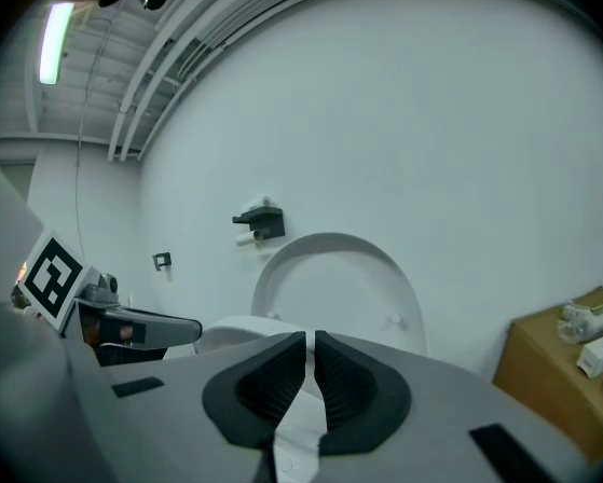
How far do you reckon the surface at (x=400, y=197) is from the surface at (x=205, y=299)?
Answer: 107.1 centimeters
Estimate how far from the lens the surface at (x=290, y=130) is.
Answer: 55.6 centimeters
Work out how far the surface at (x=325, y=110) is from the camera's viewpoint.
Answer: 48.9 centimeters
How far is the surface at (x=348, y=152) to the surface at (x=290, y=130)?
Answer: 25.0 centimeters
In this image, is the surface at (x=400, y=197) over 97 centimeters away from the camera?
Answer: No
